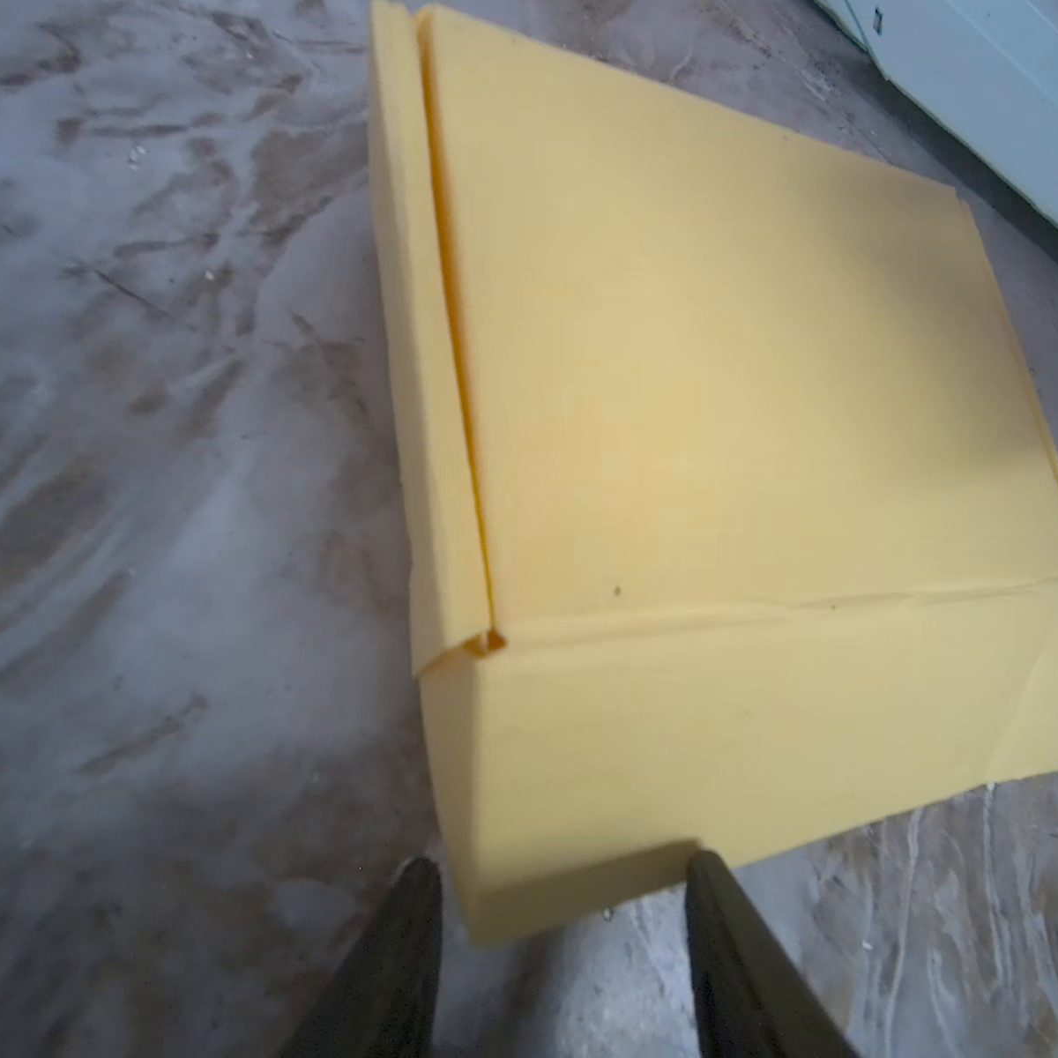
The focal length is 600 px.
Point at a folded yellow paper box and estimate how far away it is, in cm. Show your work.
Location: (734, 368)
Endpoints: (671, 87), (796, 846)
Apparent size = √((796 − 671)² + (846 − 87)²) = 769 px
True size ≈ 14.1 cm
Depth = focal length × true size ÷ apparent size = 600 × 14.1 ÷ 769 = 11.0 cm
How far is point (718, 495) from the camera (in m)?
0.099
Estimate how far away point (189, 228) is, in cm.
12.1
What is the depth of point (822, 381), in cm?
11.8
